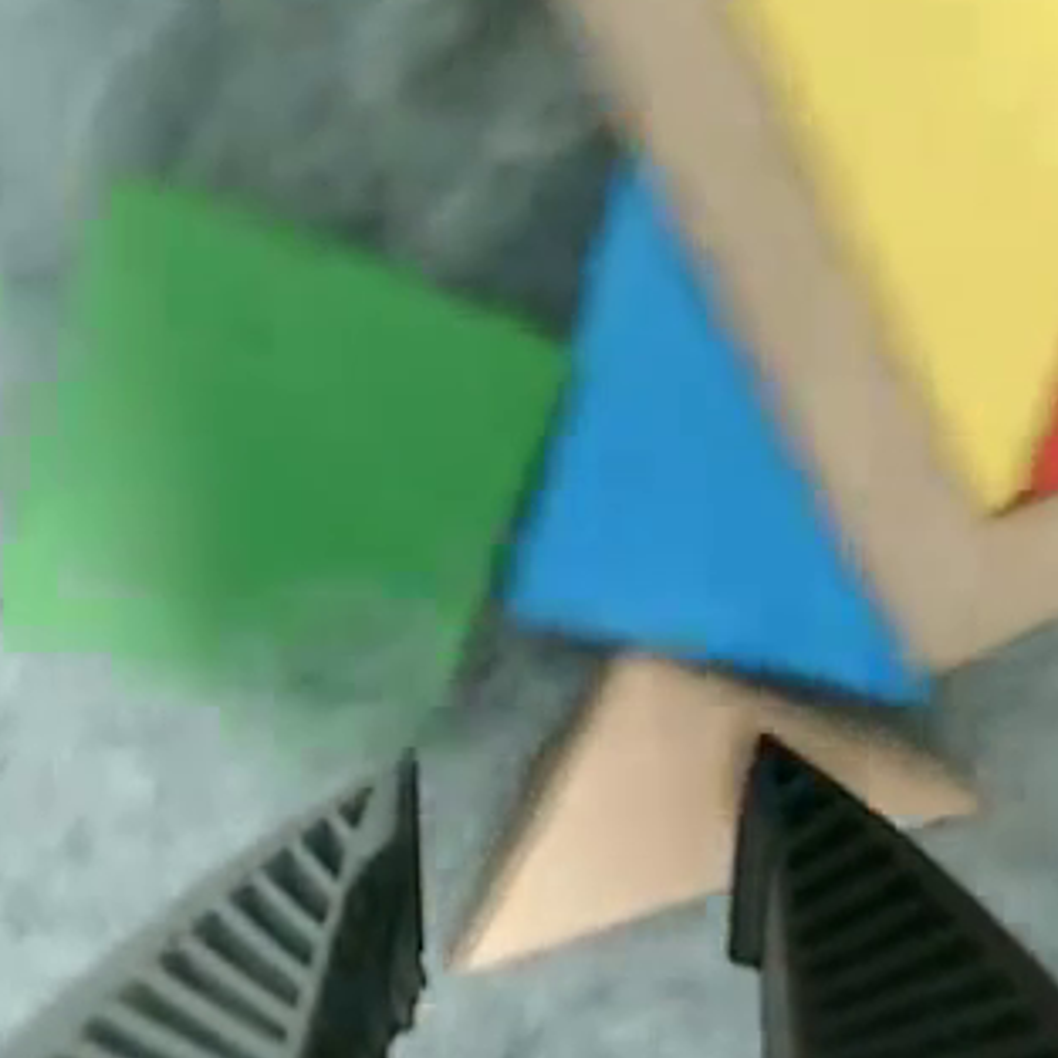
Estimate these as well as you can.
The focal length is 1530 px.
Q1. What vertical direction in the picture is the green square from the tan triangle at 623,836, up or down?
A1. up

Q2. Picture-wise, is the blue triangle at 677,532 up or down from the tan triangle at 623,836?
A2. up

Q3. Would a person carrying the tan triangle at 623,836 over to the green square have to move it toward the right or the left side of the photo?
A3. left

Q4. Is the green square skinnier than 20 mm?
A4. no

